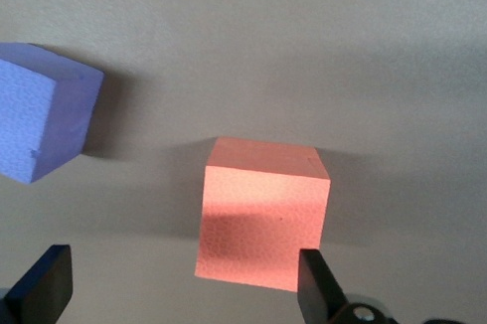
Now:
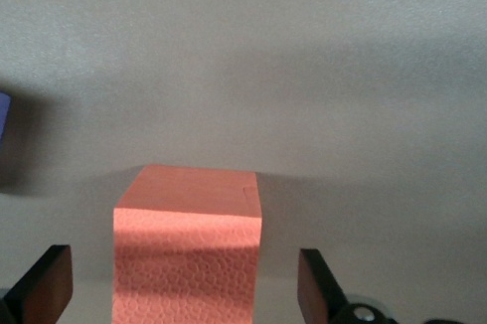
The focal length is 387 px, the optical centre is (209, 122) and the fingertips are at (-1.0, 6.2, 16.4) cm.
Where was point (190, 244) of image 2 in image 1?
[267, 199]
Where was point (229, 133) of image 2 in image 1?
[292, 113]
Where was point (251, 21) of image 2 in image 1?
[320, 14]
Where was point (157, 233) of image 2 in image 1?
[240, 188]
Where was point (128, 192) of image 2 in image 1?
[213, 155]
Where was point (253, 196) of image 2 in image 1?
[318, 164]
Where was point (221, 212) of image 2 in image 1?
[295, 173]
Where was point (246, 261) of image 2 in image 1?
[316, 215]
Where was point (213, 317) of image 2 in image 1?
[283, 261]
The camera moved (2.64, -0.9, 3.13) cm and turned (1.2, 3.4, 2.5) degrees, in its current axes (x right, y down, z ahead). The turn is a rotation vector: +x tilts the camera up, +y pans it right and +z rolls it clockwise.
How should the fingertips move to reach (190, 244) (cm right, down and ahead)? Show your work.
Same point in image 1: (267, 199)
Lens distortion: small
Without the rotation = (267, 199) rotated by (-1.2, -3.4, -2.5) degrees = (247, 205)
Parallax in x = 247 − 190 = 57 px
Pixels from centre = 247 − 209 = 38 px
Depth = (focal length × move right − pixels from centre × move ahead) ÷ parallax = (387 × 2.64 − 38 × 3.13) ÷ 57 = (1021.68 − 118.94) ÷ 57 = 902.74 ÷ 57 = 15.8 cm
Right of the camera = (x − centre x) × depth ÷ focal length = (190 − 209) × 15.8 ÷ 387 = -0.8 cm
Down from the camera = (y − centre y) × depth ÷ focal length = (244 − 122) × 15.8 ÷ 387 = 5.0 cm
From the fingertips = (right, down, depth) − fingertips = (-0.8, 5.0, 15.8) − (-1.0, 6.2, 16.4) = (0.2, -1.2, -0.6) cm
Between the fingers? maybe
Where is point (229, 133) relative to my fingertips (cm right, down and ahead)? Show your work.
Same point in image 1: (292, 113)
Lens distortion: small
Without the rotation = (292, 113) rotated by (-1.2, -3.4, -2.5) degrees = (268, 118)
Parallax in x = 268 − 229 = 39 px
Pixels from centre = 268 − 209 = 59 px
Depth = (focal length × move right − pixels from centre × move ahead) ÷ parallax = (387 × 2.64 − 59 × 3.13) ÷ 39 = (1021.68 − 184.67) ÷ 39 = 837.01 ÷ 39 = 21.5 cm
Right of the camera = (x − centre x) × depth ÷ focal length = (229 − 209) × 21.5 ÷ 387 = 1.1 cm
Down from the camera = (y − centre y) × depth ÷ focal length = (133 − 122) × 21.5 ÷ 387 = 0.6 cm
From the fingertips = (right, down, depth) − fingertips = (1.1, 0.6, 21.5) − (-1.0, 6.2, 16.4) = (2.1, -5.6, 5.1) cm
Between the fingers? no
